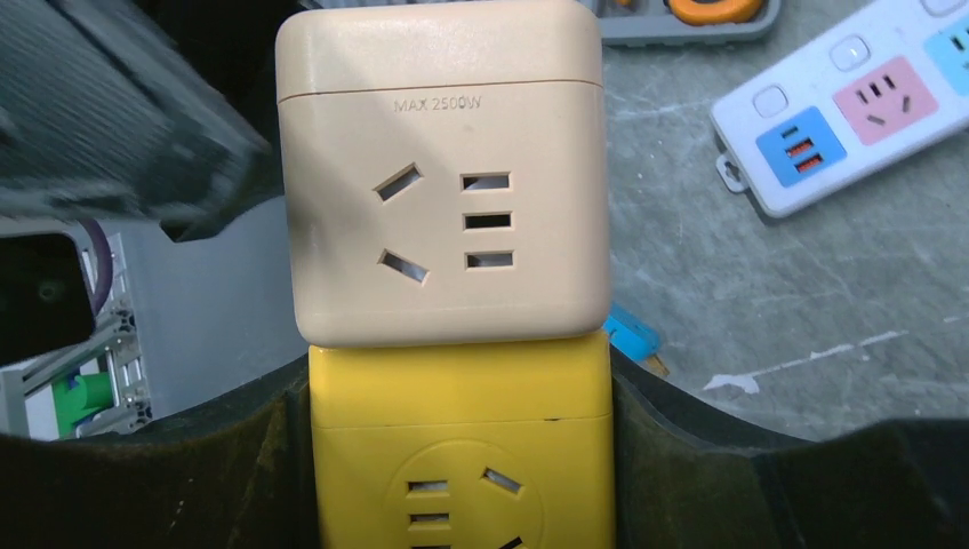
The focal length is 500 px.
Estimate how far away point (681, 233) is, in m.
0.334
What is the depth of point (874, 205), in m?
0.286
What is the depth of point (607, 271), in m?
0.087
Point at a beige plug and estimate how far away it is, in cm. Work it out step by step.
Pixel: (442, 125)
Opposite edges: (284, 181), (605, 165)
Size in the image = sqrt((605 - 284)^2 + (181 - 165)^2) = 321 px
True size: about 5.4 cm
Depth = focal length * true size / size in the image = 500 * 5.4 / 321 = 8.4 cm
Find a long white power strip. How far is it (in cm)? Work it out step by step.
Pixel: (859, 100)
Opposite edges: (819, 37), (884, 166)
Size in the image = sqrt((884 - 819)^2 + (166 - 37)^2) = 144 px
True size: about 7.8 cm
Depth = focal length * true size / size in the image = 500 * 7.8 / 144 = 27.1 cm
